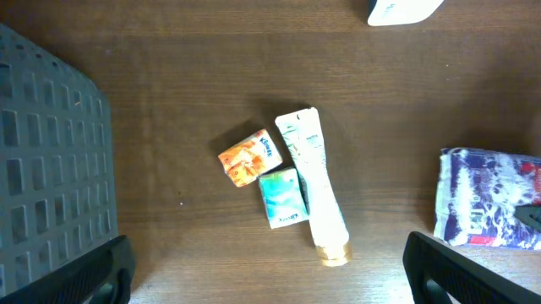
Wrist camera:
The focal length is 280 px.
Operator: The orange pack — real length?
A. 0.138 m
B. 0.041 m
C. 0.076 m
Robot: C. 0.076 m
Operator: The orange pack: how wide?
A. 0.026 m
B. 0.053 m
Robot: B. 0.053 m
